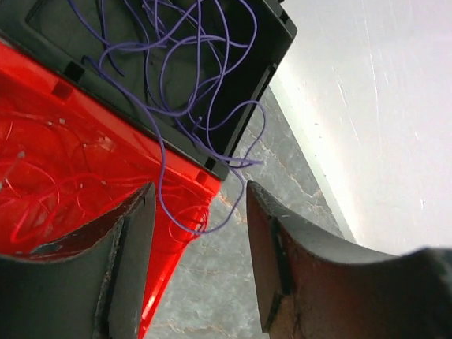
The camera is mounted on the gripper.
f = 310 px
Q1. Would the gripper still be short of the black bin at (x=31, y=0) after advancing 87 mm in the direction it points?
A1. no

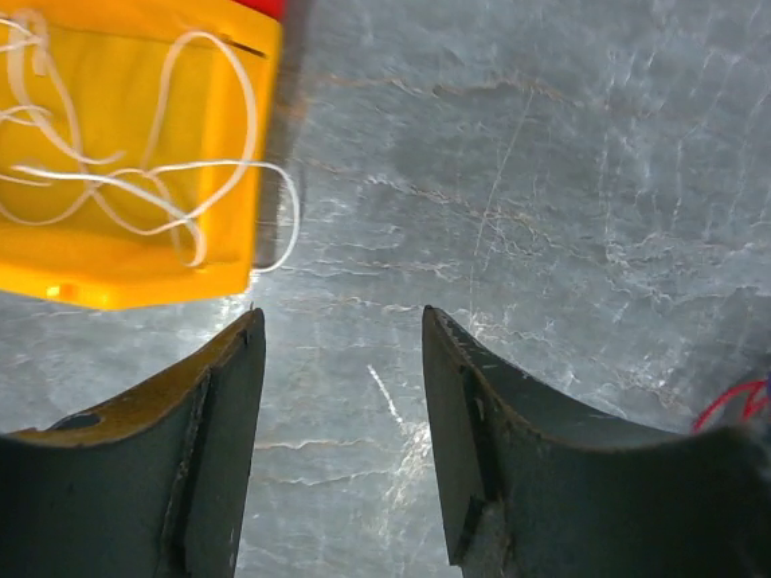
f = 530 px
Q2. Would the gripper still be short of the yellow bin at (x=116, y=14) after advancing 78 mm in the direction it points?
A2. yes

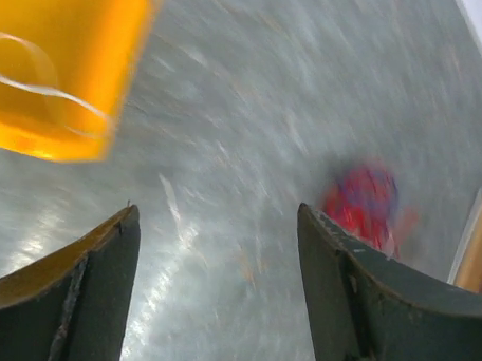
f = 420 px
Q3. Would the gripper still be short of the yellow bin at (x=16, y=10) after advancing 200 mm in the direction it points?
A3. no

